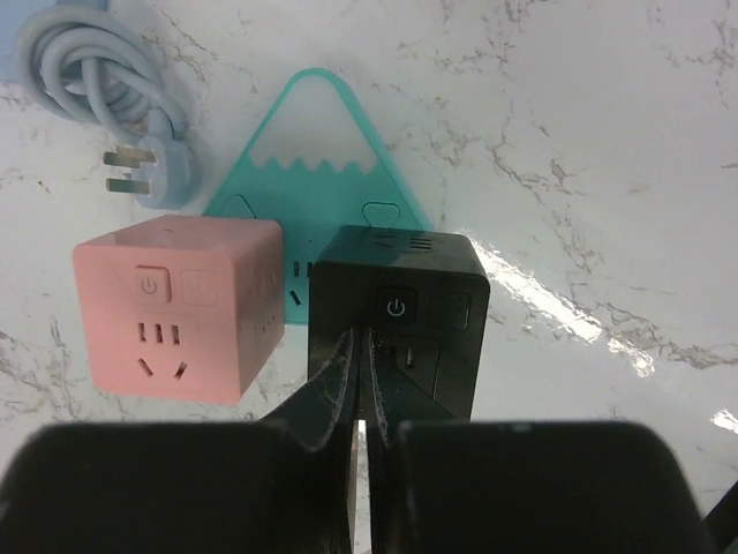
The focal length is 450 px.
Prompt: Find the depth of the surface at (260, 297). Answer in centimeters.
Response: Approximately 18.7 centimeters.

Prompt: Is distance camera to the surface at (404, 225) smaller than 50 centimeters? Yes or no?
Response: Yes.

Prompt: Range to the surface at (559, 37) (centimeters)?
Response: Approximately 22.4 centimeters.

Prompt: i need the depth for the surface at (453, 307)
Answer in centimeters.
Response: Approximately 14.4 centimeters.

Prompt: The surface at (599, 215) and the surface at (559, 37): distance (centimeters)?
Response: Approximately 9.1 centimeters.

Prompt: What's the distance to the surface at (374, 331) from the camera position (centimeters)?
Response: Approximately 14.6 centimeters.

